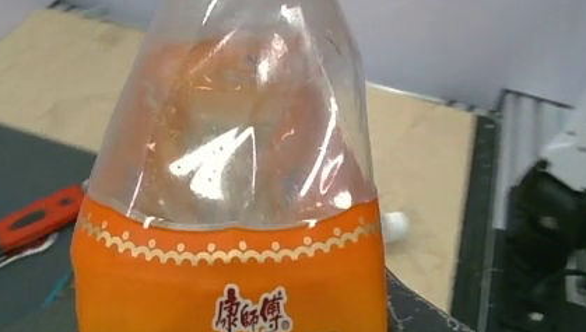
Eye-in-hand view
lens-to-surface at x=460, y=297 distance (inches): 25.3
the surface at x=508, y=272 camera range (inches): 25.6
depth of the surface at x=120, y=65 (inches): 34.1
proximity winner the surface at x=174, y=76 vs the surface at x=532, y=70: surface at x=174, y=76
further back: the surface at x=382, y=331 or the surface at x=113, y=49: surface at x=113, y=49
3D distance between the surface at x=460, y=297 and the surface at x=174, y=76 (inches): 24.0
